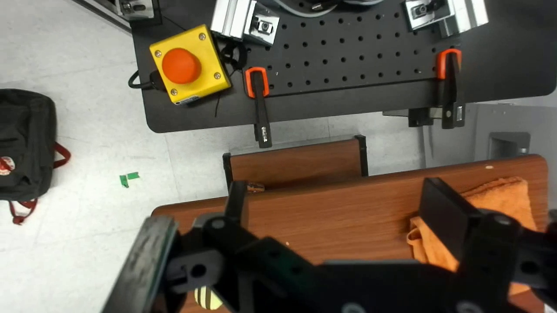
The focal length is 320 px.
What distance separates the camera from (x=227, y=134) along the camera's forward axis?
3.905ft

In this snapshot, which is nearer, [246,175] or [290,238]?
[290,238]

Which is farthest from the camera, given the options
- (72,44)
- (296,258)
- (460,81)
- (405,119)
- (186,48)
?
(405,119)

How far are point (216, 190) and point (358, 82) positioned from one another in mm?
889

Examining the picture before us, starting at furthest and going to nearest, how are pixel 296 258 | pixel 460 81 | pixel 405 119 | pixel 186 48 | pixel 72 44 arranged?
pixel 405 119, pixel 72 44, pixel 460 81, pixel 186 48, pixel 296 258

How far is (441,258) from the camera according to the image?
1.578ft

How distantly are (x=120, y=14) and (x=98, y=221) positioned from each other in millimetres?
1040

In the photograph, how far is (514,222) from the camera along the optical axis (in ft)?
0.374

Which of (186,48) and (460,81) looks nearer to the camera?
(186,48)

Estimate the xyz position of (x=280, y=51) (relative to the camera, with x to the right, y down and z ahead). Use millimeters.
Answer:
(3, -145, 439)

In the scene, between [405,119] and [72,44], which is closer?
[72,44]

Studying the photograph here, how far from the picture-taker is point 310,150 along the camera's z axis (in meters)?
1.176

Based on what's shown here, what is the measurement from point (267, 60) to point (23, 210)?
1240 mm

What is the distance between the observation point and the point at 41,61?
1.085 metres

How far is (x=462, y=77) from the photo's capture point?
0.464m

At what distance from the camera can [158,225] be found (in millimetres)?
112

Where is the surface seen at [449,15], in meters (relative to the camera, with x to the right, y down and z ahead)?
(0.216, -0.180, 0.405)

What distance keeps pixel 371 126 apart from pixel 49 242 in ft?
4.311

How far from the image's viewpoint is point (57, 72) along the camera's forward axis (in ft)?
3.592

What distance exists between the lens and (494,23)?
0.451 m

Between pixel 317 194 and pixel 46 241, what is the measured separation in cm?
122.7

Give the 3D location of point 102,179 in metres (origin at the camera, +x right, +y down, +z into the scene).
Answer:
(-0.654, 0.080, 1.181)

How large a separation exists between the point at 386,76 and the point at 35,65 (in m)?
1.182
